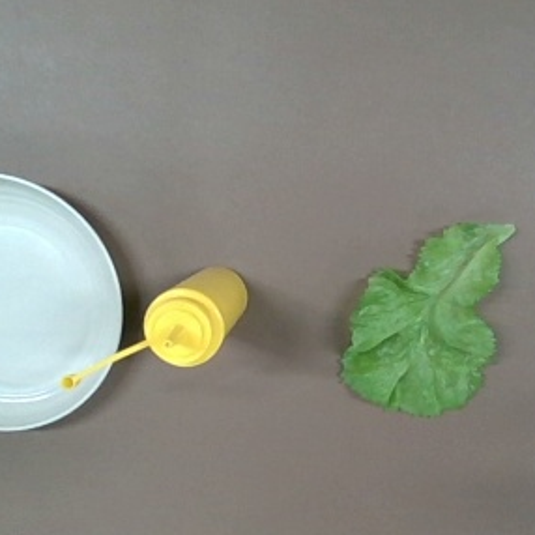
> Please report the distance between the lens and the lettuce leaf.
The camera sees the lettuce leaf at a depth of 56.5 centimeters.
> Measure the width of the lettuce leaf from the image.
The estimated width of the lettuce leaf is 9.8 centimeters.
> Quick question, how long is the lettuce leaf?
End to end, the lettuce leaf spans about 14.0 centimeters.
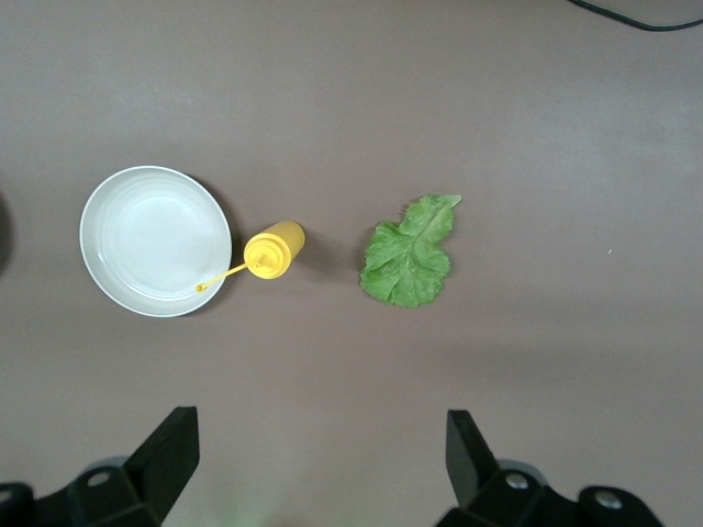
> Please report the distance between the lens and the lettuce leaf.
The camera sees the lettuce leaf at a depth of 56.5 centimeters.
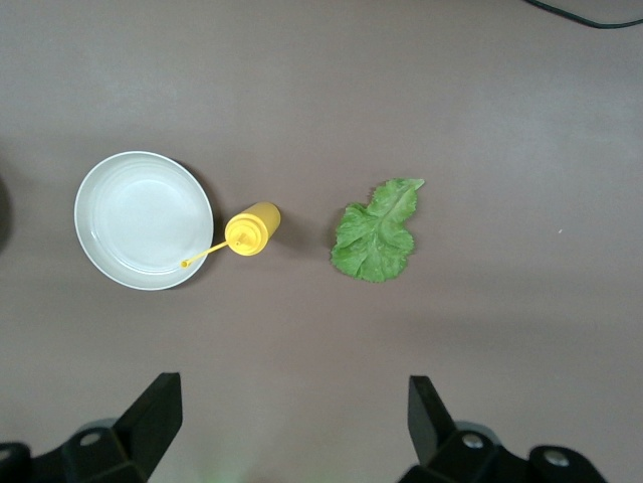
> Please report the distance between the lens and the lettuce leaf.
The camera sees the lettuce leaf at a depth of 56.3 centimeters.
